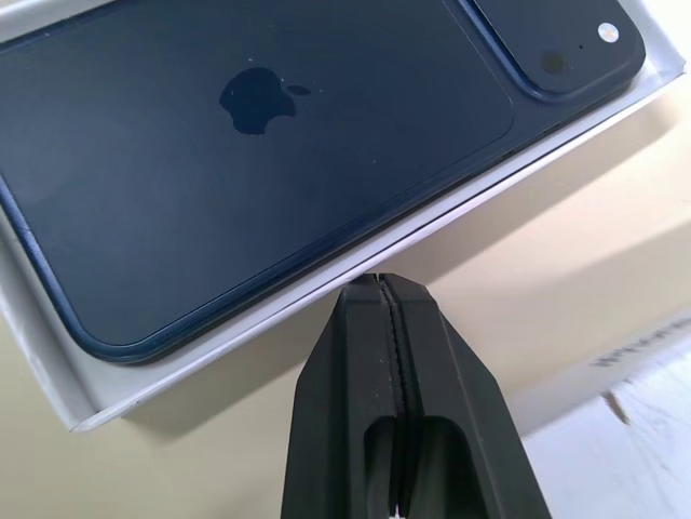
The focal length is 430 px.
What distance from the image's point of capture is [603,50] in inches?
4.43

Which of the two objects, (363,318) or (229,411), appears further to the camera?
(229,411)

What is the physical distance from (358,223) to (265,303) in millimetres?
28

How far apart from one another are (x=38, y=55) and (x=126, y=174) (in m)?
0.039

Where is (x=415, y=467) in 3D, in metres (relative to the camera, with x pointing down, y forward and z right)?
(0.030, 0.061, 0.011)

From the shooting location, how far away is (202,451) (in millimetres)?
104

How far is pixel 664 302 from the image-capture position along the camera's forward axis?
4.93 inches

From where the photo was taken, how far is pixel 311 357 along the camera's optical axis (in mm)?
72

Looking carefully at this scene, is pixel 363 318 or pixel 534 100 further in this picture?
pixel 534 100

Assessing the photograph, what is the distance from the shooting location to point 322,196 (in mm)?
99

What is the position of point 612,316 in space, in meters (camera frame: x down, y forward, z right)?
(0.017, 0.123, 0.079)

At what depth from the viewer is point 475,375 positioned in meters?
0.066

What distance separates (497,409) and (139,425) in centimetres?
8.6

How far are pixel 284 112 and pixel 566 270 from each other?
9.1 cm

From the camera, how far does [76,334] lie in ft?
0.295

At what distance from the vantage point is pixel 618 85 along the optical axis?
11.2 cm

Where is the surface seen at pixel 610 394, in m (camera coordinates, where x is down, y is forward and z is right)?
(0.035, 0.110, 0.071)

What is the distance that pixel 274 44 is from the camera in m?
0.107

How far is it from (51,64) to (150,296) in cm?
6.3
